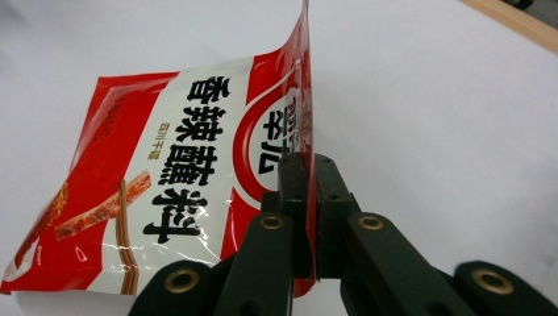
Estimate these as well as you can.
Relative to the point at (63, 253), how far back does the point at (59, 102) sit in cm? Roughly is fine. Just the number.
6
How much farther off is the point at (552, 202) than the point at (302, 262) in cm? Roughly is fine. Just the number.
12
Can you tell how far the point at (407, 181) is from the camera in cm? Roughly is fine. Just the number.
20
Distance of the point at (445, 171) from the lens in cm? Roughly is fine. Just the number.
21
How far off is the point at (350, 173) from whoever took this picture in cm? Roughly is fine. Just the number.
20
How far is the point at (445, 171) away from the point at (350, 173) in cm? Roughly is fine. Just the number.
7
